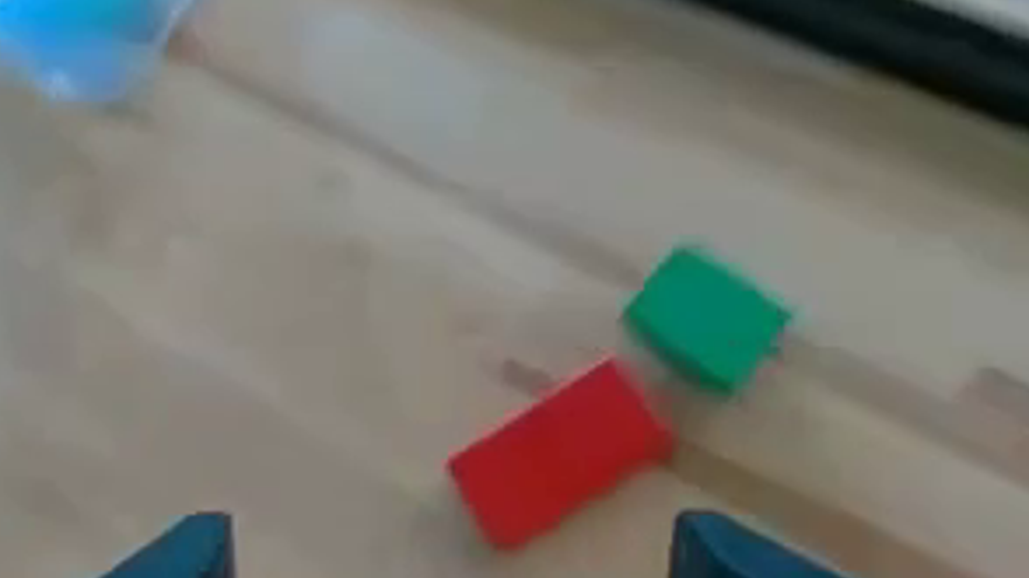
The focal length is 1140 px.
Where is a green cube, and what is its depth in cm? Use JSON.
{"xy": [708, 317], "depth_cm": 32.1}
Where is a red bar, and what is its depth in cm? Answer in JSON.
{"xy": [558, 453], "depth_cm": 32.9}
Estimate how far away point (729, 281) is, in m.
0.323
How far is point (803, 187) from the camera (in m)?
0.349
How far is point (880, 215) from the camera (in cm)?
34.0
